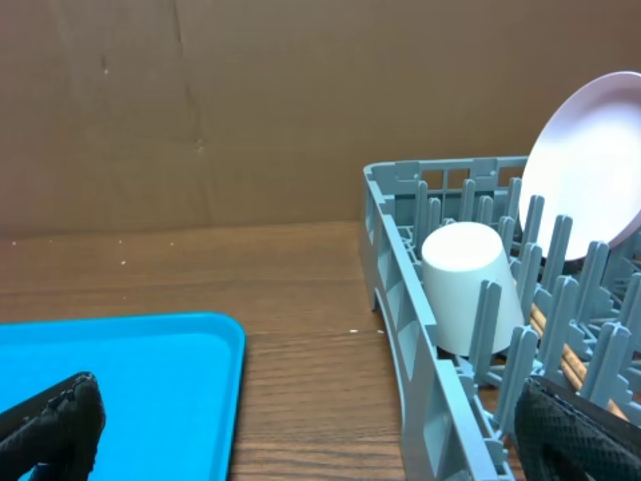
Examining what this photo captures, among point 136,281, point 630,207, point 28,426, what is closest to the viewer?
point 28,426

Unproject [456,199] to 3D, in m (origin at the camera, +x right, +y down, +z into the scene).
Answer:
(0.170, -0.051, 0.550)

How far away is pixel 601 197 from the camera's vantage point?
1.414 ft

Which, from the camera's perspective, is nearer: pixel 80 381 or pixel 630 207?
pixel 80 381

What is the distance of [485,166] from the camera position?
539 mm

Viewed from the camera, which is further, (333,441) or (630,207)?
(630,207)

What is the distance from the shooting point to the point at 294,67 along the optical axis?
0.54 metres

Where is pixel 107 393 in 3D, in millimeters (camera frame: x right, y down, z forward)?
(-171, 123, 340)

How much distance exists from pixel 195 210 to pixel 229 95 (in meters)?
0.17

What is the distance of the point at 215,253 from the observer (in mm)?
558

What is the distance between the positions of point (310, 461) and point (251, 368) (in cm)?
10.4

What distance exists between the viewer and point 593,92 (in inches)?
18.17

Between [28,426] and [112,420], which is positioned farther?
[112,420]

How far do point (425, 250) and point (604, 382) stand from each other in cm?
13.8

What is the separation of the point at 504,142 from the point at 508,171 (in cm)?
7.1

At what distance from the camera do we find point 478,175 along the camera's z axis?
0.54m

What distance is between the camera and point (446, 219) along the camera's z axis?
54.7 cm

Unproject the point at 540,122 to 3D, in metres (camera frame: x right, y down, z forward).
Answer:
(0.292, -0.158, 0.582)

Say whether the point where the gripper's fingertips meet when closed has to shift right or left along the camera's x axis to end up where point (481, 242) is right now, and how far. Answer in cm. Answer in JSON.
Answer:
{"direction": "right", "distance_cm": 12.0}

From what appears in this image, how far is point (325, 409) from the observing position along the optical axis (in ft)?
1.06

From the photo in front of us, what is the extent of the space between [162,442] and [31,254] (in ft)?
1.37

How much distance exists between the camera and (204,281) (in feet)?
1.63

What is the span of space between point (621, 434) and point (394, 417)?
265 mm

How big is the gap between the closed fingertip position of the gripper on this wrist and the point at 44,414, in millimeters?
50

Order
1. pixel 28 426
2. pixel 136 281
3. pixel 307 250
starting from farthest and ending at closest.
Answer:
pixel 307 250
pixel 136 281
pixel 28 426

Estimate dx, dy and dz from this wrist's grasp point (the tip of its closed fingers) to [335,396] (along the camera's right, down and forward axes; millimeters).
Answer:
(15, 85, 240)

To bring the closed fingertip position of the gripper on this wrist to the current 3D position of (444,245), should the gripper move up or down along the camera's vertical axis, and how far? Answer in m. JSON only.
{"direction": "up", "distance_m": 0.031}
